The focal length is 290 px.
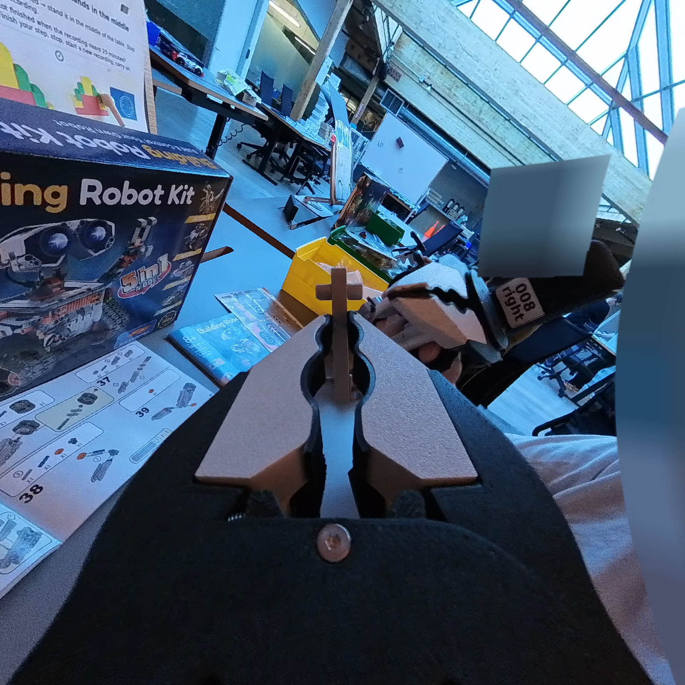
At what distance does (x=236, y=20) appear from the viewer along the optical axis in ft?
15.592

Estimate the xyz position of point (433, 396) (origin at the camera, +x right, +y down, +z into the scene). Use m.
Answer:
(0.027, 0.016, 0.085)

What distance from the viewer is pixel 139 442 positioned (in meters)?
0.282

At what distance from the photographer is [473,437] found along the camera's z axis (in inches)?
2.88

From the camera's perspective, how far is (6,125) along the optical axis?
0.510 feet

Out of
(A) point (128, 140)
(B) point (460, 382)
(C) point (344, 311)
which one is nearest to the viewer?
(C) point (344, 311)

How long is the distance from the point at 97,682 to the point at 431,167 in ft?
13.802

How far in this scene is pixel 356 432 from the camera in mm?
76

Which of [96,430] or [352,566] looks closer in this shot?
[352,566]

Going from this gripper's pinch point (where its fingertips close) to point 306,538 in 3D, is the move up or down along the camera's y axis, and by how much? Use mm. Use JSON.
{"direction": "down", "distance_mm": 49}

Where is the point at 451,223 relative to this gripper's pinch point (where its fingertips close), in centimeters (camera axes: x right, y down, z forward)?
(99.0, -106.6, 246.3)

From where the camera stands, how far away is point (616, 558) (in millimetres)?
270

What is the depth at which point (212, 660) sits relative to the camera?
0.127 ft

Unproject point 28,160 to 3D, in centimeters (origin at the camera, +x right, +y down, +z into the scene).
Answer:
(-16.7, -9.7, 15.2)

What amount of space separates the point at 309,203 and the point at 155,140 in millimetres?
1243

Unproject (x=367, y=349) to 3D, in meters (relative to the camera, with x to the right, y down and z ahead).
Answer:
(0.009, 0.003, 0.106)

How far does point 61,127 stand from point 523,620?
30.9cm

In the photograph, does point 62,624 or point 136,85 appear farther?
point 136,85

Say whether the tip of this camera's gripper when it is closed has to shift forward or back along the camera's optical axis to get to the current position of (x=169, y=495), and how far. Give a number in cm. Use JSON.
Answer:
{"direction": "back", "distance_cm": 9.1}

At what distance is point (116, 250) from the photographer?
0.238m

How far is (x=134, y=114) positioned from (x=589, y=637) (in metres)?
0.489

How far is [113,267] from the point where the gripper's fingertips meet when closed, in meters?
0.223

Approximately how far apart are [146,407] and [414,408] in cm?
33.2

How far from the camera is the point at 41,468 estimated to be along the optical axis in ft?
0.751

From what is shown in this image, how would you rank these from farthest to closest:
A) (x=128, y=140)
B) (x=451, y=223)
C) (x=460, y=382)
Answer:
(x=451, y=223) → (x=460, y=382) → (x=128, y=140)

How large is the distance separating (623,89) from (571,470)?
7.844 metres

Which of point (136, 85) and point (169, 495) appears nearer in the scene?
point (169, 495)
